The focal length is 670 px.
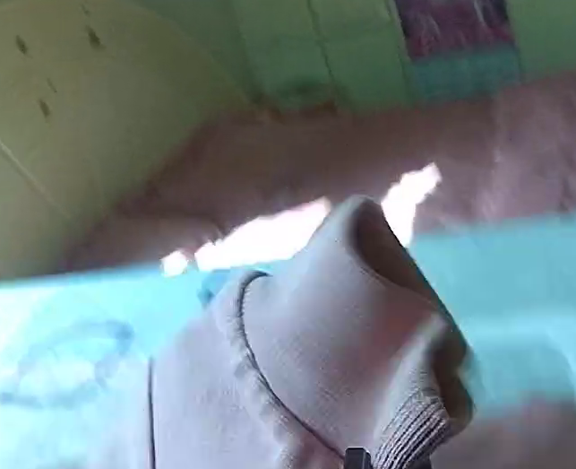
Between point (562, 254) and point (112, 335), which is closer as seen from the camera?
point (562, 254)

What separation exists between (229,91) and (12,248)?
4.049 ft

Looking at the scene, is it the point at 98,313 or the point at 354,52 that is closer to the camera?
the point at 98,313

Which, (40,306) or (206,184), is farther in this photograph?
(206,184)

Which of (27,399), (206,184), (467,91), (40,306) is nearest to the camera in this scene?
(27,399)

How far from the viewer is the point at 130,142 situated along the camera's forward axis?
181.5 cm

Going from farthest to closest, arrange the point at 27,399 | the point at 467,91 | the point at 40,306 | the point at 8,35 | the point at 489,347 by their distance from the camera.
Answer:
the point at 467,91
the point at 8,35
the point at 40,306
the point at 27,399
the point at 489,347

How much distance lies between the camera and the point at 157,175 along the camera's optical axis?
1.895 meters

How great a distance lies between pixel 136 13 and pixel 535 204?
135.2 cm

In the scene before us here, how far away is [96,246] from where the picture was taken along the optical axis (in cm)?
153.8

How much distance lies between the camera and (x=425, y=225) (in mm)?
1244

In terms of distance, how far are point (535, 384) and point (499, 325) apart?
0.215ft

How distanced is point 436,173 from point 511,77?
1098mm

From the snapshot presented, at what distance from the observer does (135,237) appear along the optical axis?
5.042ft

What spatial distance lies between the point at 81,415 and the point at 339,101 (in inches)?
87.23

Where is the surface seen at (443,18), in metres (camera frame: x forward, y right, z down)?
(2.335, 0.549, -0.804)

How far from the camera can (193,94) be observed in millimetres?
2155

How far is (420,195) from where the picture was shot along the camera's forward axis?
1.376 meters

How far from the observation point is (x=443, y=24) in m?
2.347

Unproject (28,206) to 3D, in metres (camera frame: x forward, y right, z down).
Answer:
(1.431, -0.586, -0.072)

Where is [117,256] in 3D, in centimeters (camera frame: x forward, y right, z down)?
(146.4, -38.0, 4.4)

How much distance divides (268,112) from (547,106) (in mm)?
1084

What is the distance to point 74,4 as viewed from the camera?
1.636 metres
